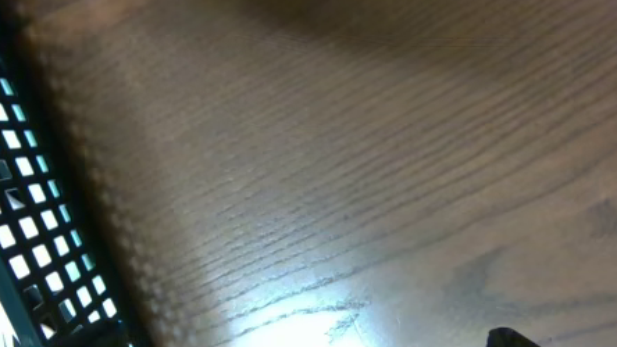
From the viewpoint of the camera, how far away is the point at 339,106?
0.217m

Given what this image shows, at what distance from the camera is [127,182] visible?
0.226 meters

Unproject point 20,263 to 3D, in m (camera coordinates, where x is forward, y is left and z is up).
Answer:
(0.154, 0.101, -0.031)

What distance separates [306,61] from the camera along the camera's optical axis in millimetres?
215

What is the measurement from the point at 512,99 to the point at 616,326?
0.420 ft

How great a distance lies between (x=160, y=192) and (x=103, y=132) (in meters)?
0.040

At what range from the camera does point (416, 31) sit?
8.34 inches

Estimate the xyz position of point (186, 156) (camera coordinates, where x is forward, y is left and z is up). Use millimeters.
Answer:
(223, 60, 8)

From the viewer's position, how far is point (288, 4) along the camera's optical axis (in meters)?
0.213

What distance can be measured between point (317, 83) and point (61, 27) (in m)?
0.126

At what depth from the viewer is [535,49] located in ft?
0.691

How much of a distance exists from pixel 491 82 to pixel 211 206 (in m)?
0.147

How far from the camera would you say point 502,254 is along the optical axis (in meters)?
0.223

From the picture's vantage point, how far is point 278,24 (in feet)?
0.701

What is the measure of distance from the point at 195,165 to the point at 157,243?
4.5 centimetres

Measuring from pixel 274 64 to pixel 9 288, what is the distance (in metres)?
0.141

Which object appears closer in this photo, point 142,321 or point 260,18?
point 260,18

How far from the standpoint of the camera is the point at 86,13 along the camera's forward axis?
0.216 m

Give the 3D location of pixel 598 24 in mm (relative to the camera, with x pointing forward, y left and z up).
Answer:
(208, -132, 68)
